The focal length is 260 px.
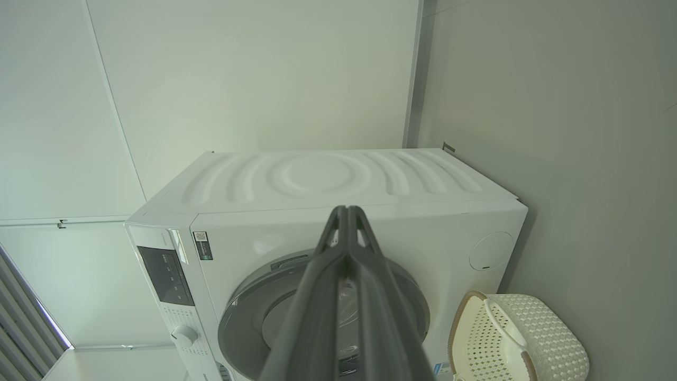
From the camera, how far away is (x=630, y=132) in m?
0.293
